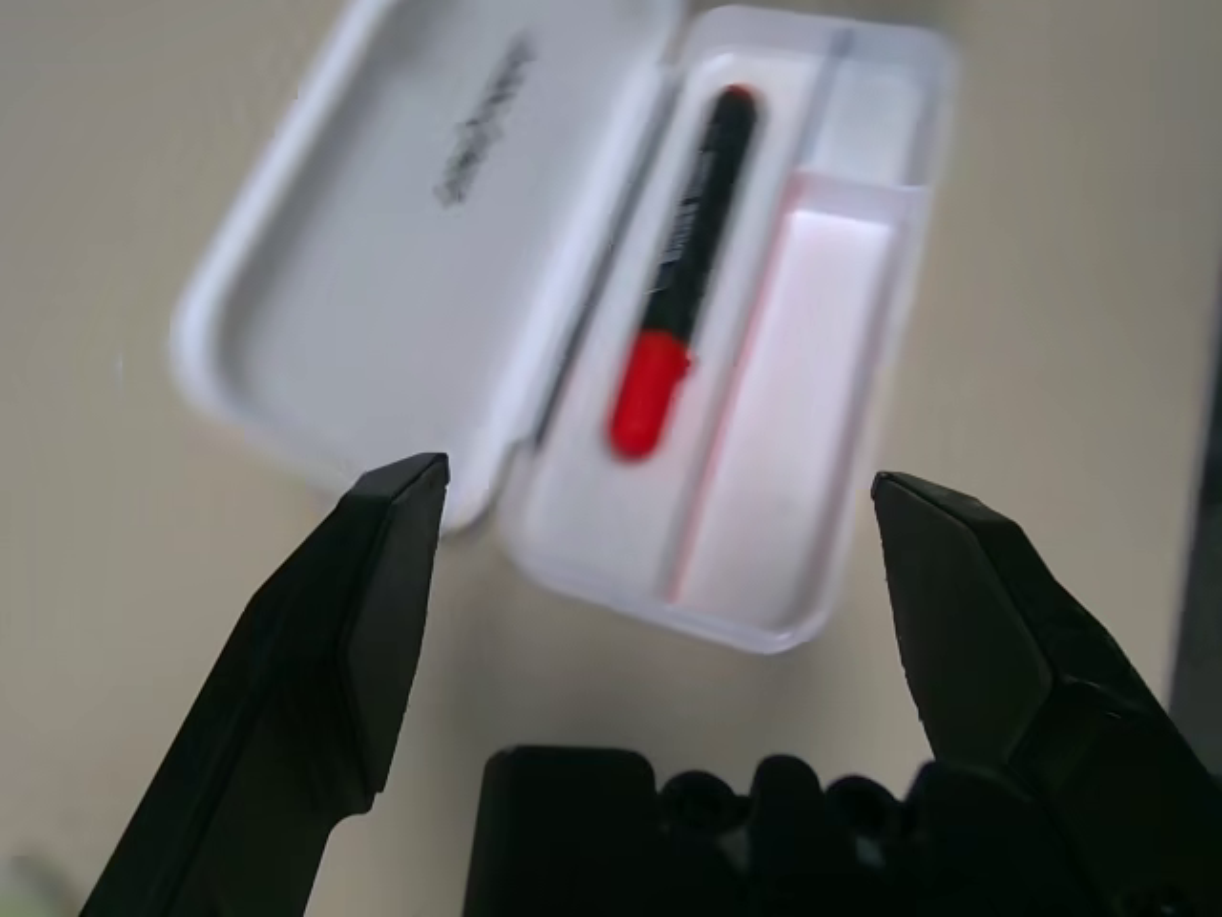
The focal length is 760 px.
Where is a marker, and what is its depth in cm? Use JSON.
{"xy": [659, 358], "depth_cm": 20.3}
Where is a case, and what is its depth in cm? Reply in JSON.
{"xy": [451, 214], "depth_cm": 18.1}
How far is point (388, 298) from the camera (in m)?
0.17
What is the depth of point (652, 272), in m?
0.22
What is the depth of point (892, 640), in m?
0.18
